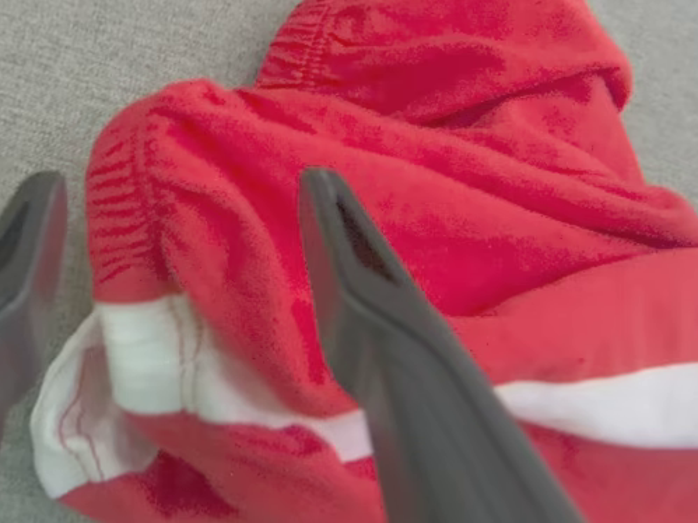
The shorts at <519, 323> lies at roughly 15.8 cm from the camera.
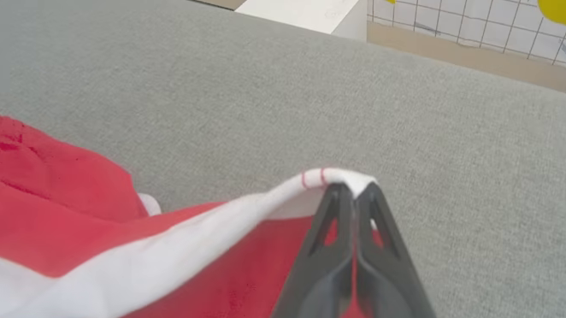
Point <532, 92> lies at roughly 34.6 cm from the camera.
